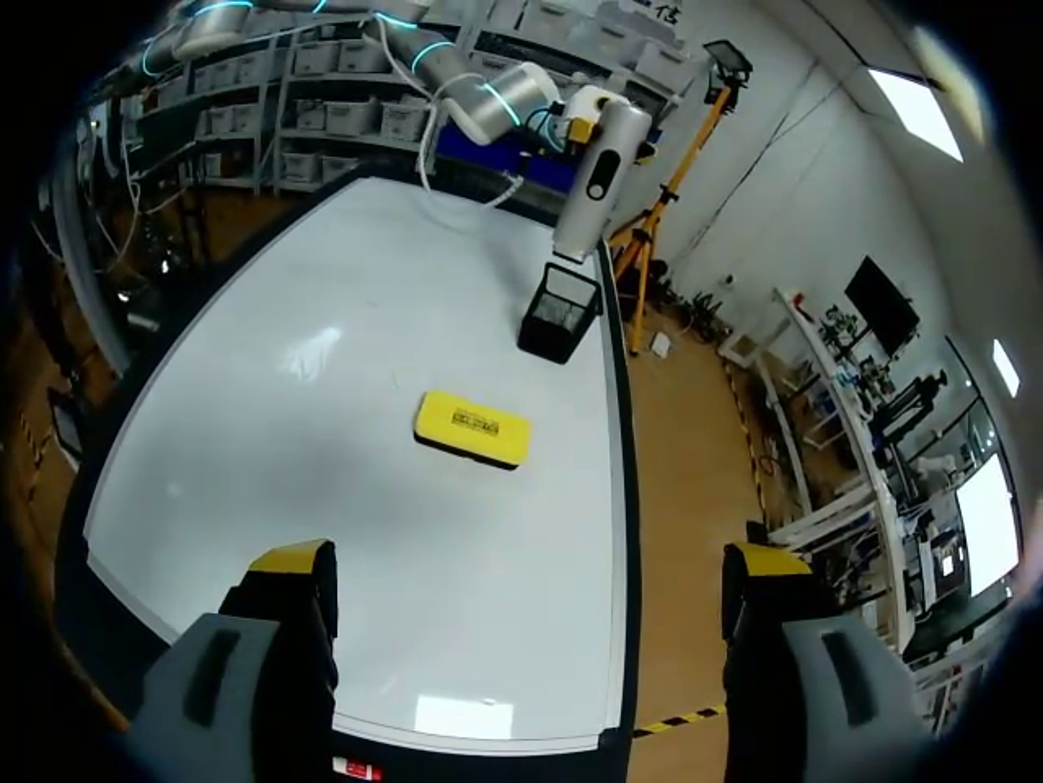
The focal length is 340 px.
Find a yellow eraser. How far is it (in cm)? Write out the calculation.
Location: (453, 424)
Opposite edges: (420, 413), (527, 448)
Apparent size = √((527 - 420)² + (448 - 413)²) = 113 px
Actual size ≈ 11.0 cm
Depth = focal length · actual size / apparent size = 340 · 11.0 / 113 = 33.1 cm
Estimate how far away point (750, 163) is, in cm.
165.8
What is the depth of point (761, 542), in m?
1.443
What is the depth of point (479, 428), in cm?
33.4
